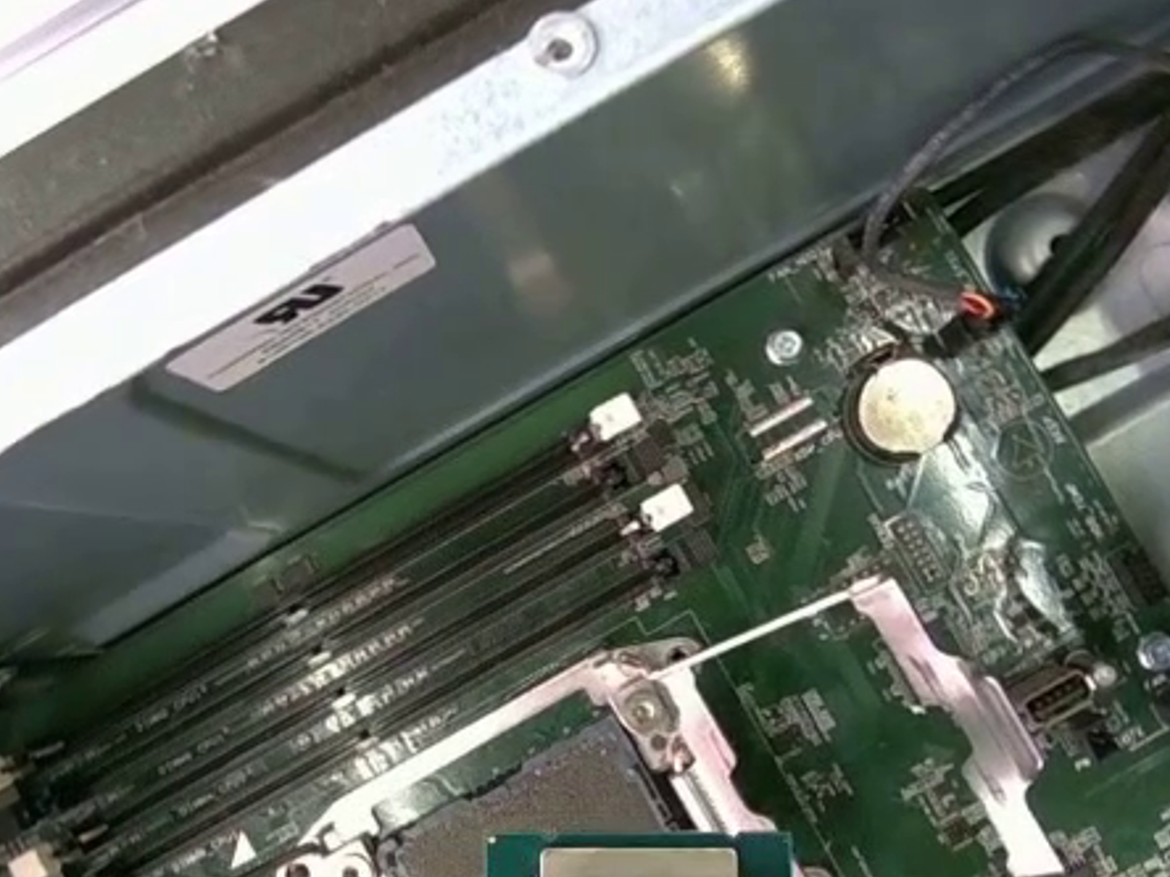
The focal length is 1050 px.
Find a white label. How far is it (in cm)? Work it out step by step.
Location: (391, 262)
Edges: (190, 380), (423, 242)
Span in pixels = sqrt((423 - 190)^2 + (380 - 242)^2) = 271 px
Real span ≈ 3.0 cm
Distance from the camera = focal length * real span / span in pixels = 1050 * 3.0 / 271 = 11.6 cm
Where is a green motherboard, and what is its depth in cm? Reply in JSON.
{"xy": [807, 441], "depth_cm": 22.1}
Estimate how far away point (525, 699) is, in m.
0.221
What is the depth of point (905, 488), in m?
0.220
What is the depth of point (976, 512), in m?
0.220
